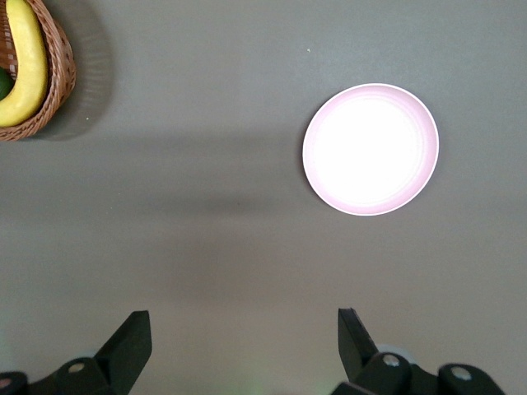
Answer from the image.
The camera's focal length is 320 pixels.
true width of the pink plate (mm): 197
sensor-to-pink plate distance (mm): 479
depth at the basket (mm): 439
the long yellow banana z distance from camera (mm): 464
